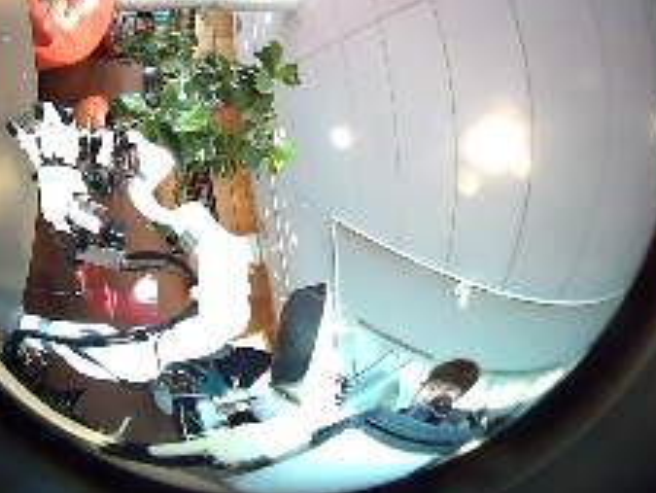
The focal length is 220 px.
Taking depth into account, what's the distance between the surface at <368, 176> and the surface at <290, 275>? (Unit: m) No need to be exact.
Around 3.48 m, point to point.

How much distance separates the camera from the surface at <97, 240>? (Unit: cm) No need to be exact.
24 cm, roughly.

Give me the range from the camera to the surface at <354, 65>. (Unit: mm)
1875 mm.

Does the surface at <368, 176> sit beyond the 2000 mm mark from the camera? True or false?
true

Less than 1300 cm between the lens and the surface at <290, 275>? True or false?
true

